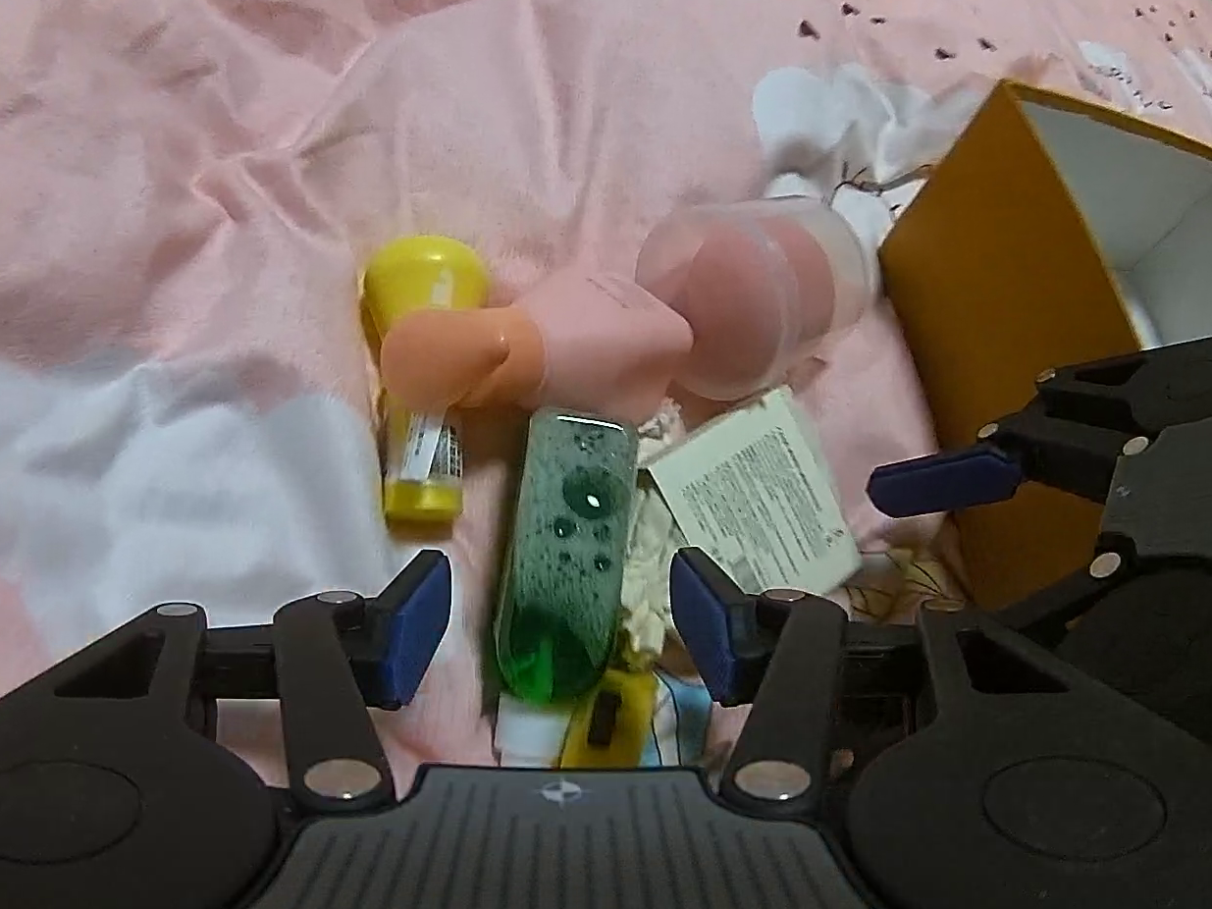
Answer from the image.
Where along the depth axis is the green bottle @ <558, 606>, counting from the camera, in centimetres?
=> 18.4 cm
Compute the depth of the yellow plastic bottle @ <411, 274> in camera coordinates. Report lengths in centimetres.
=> 20.7 cm
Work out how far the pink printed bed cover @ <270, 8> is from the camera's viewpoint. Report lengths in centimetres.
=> 23.8 cm
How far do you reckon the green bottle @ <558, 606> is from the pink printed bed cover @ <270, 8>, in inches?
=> 9.4 in
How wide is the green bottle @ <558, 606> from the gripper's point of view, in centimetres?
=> 3.1 cm
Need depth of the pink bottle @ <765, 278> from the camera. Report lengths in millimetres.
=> 217 mm
